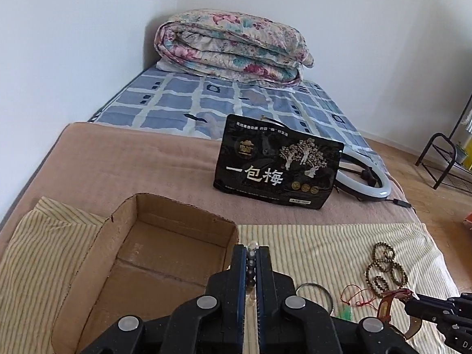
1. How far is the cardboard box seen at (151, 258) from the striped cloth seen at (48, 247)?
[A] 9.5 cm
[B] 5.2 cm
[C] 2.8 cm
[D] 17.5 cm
D
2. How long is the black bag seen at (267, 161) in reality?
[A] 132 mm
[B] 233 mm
B
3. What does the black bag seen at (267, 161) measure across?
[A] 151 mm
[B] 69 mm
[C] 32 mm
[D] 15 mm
A
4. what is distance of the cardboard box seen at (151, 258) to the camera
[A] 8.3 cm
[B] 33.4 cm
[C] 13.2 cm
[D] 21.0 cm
B
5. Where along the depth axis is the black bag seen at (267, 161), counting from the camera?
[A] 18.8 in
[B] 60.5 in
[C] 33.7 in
A
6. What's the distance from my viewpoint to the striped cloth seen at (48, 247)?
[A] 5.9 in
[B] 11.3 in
B
